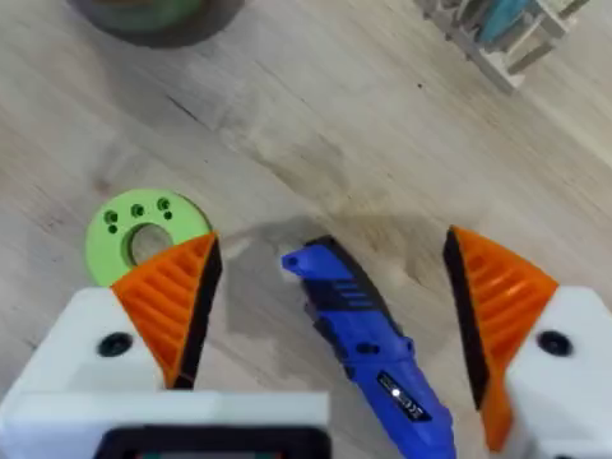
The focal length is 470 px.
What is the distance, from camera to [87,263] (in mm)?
345

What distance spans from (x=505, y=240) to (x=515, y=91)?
13.0 cm

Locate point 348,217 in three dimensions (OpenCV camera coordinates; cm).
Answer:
(3.5, -1.0, 38.1)

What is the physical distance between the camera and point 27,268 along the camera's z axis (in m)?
0.36

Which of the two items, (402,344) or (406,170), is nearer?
(402,344)

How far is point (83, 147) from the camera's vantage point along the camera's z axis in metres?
0.36

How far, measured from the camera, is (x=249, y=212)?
1.227 ft

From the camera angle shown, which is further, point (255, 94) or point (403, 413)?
point (255, 94)

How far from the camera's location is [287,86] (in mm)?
378

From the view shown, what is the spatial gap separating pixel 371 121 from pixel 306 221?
0.324ft

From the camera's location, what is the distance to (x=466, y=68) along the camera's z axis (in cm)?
39.1

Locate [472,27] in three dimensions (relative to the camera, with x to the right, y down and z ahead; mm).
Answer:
(135, -164, 370)

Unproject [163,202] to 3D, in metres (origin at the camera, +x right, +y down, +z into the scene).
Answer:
(-0.107, -0.021, 0.354)

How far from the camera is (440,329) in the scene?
0.39 m

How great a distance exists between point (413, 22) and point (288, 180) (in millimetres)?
172

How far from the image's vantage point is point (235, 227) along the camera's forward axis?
1.224 feet

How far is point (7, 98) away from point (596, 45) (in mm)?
490

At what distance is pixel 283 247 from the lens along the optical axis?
37.6cm

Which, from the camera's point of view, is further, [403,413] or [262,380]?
[262,380]

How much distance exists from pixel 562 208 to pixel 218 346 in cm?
31.3

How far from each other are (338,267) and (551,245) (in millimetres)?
196
